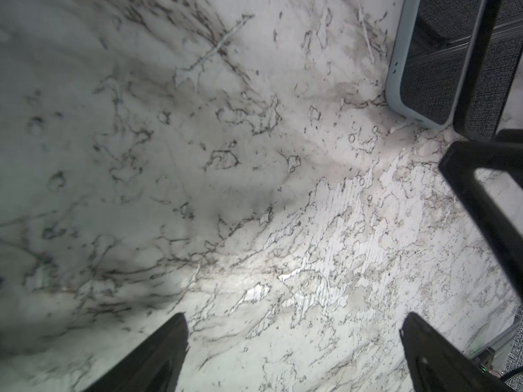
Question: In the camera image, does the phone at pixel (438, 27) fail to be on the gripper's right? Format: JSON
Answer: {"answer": "no"}

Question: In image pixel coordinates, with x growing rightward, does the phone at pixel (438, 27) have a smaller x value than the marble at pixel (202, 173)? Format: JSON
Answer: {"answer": "no"}

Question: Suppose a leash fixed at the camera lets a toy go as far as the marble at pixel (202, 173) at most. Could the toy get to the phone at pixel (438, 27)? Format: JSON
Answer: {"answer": "no"}

